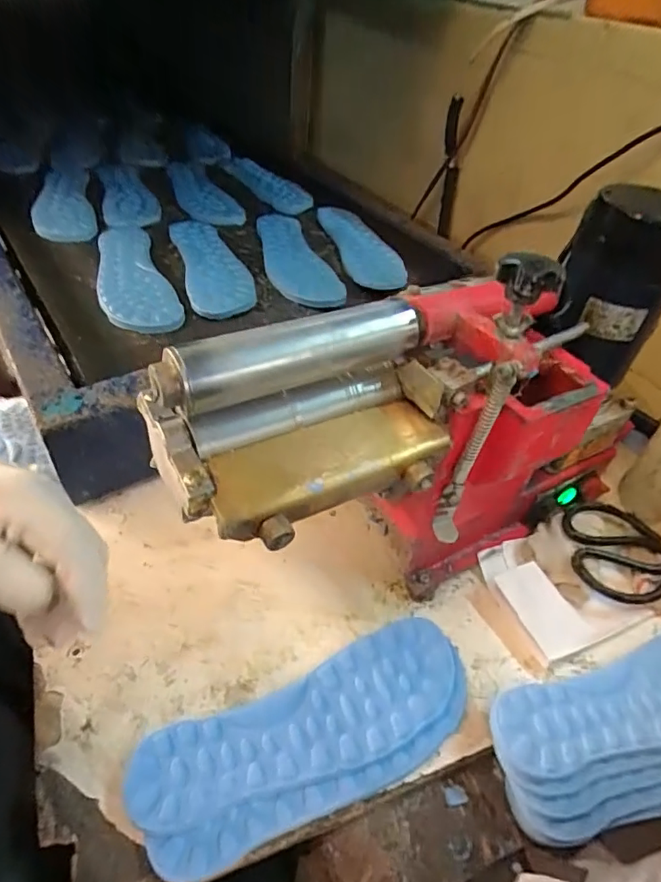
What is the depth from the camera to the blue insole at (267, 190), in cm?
90.7
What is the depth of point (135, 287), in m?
0.639
